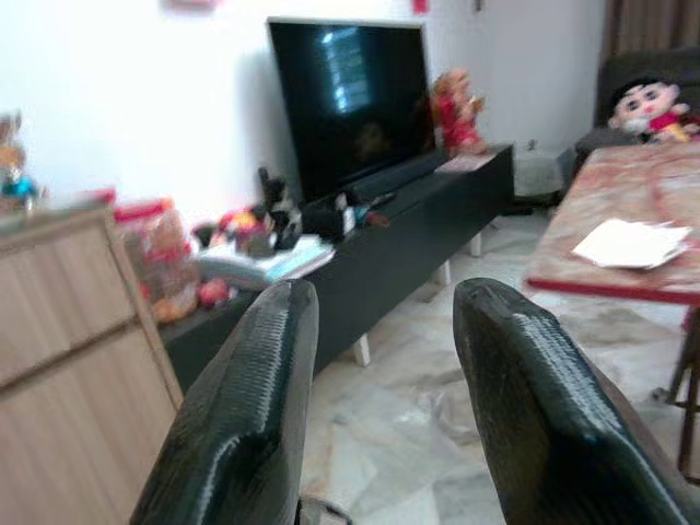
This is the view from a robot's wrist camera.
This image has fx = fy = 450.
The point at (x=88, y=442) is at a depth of 64.5 centimeters.
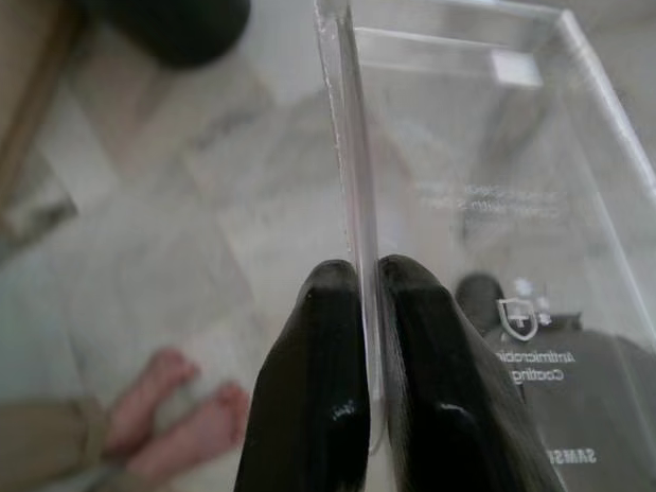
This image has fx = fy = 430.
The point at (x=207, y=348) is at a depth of 81.6 centimeters.
